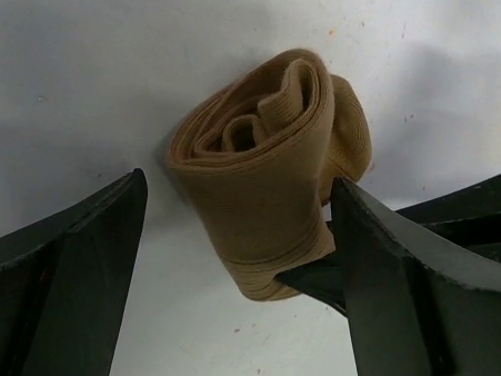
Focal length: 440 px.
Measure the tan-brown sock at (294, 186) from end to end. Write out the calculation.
Real size ≈ 7.4 cm
Opposite edges: (231, 85), (333, 248)
Size in the image = √((333 - 231)² + (248 - 85)²) = 192 px
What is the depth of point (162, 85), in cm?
15.3
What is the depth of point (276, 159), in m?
0.135
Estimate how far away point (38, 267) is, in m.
0.077
